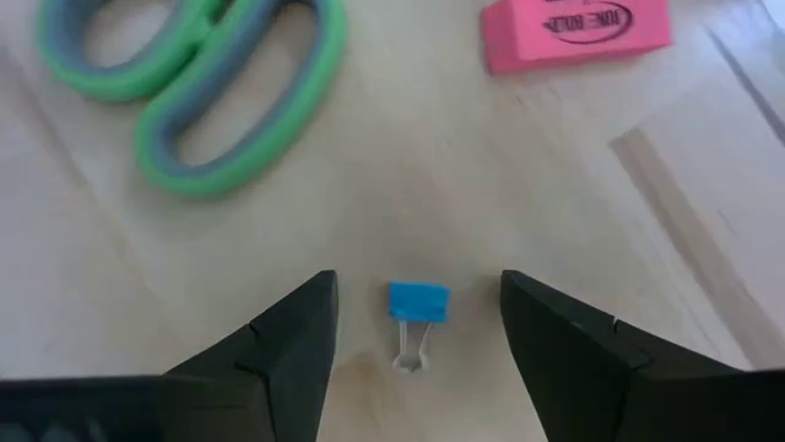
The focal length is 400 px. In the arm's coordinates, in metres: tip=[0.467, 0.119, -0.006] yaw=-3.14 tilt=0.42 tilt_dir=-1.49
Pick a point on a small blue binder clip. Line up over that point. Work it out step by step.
Small blue binder clip: pixel (417, 305)
Going straight down, the gripper lands at: (427, 287)
Offset right in the picture: about -0.003 m
Offset up in the picture: about -0.004 m
Picture right, in the arm's axes = (cos(yaw), sin(yaw)) = (cos(-3.14), sin(-3.14)) = (-1.000, -0.002)
Picture up, in the arm's axes = (-sin(yaw), cos(yaw)) = (0.002, -1.000)
Move = offset right * picture right + offset up * picture up = -0.003 * (-1.000, -0.002) + (-0.004) * (0.002, -1.000) = (0.003, 0.004) m
New position = tip + move = (0.467, 0.119) + (0.003, 0.004) = (0.470, 0.123) m
Length of the move = sqrt(0.003^2 + 0.004^2) = 0.005 m
Lined up before moving (within 0.02 m)? 0.005 < 0.02, so yes
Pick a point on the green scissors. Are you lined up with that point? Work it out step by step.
Green scissors: pixel (196, 91)
Going straight down, the gripper lands at: (427, 287)
Offset right in the picture: about -0.063 m
Offset up in the picture: about 0.053 m
Picture right, in the arm's axes = (cos(yaw), sin(yaw)) = (cos(-3.14), sin(-3.14)) = (-1.000, -0.002)
Picture up, in the arm's axes = (-sin(yaw), cos(yaw)) = (0.002, -1.000)
Move = offset right * picture right + offset up * picture up = -0.063 * (-1.000, -0.002) + 0.053 * (0.002, -1.000) = (0.063, -0.053) m
New position = tip + move = (0.467, 0.119) + (0.063, -0.053) = (0.530, 0.066) m
Length of the move = sqrt(0.063^2 + (-0.053)^2) = 0.082 m
Lined up (within 0.02 m)? 0.082 >= 0.02, so no
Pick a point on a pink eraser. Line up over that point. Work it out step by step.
Pink eraser: pixel (574, 30)
Going straight down, the gripper lands at: (427, 287)
Offset right in the picture: about 0.040 m
Offset up in the picture: about 0.070 m
Picture right, in the arm's axes = (cos(yaw), sin(yaw)) = (cos(-3.14), sin(-3.14)) = (-1.000, -0.002)
Picture up, in the arm's axes = (-sin(yaw), cos(yaw)) = (0.002, -1.000)
Move = offset right * picture right + offset up * picture up = 0.040 * (-1.000, -0.002) + 0.070 * (0.002, -1.000) = (-0.040, -0.070) m
New position = tip + move = (0.467, 0.119) + (-0.040, -0.070) = (0.427, 0.049) m
Length of the move = sqrt((-0.040)^2 + (-0.070)^2) = 0.081 m
Lined up before moving (within 0.02 m)? 0.081 >= 0.02, so no
